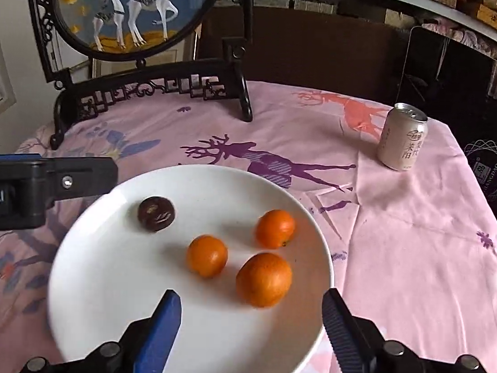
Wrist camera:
To swap the big orange seen at <264, 279> and the dark round fruit seen at <156, 212>, which way should someone at the camera slide the dark round fruit seen at <156, 212>, left or right?
1) left
2) right
2)
Which side of the dark round fruit seen at <156, 212> do I nudge, right or left, so it ends up farther from the middle of the image?
1) left
2) right
2)
Which vertical line of a 3x3 composition grid lies farther from the plate seen at <114, 290>: right or left?
1) right
2) left
1)
